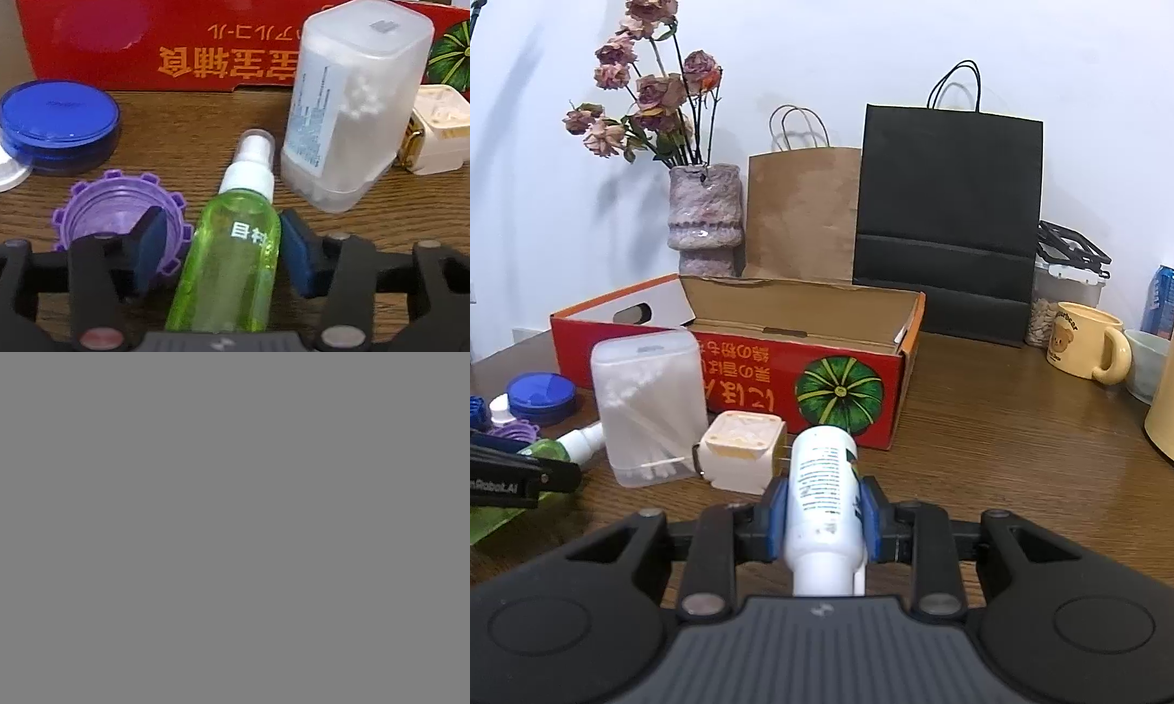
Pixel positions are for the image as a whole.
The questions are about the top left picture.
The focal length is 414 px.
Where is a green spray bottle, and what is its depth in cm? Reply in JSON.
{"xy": [230, 264], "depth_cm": 12.0}
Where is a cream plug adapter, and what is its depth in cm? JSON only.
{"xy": [443, 130], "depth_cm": 18.4}
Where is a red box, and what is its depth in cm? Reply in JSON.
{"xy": [173, 41], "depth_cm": 23.5}
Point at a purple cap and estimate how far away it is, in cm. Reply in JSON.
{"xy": [117, 218], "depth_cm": 15.2}
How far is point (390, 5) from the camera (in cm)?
17.5
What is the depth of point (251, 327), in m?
0.105
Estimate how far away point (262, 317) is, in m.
0.111
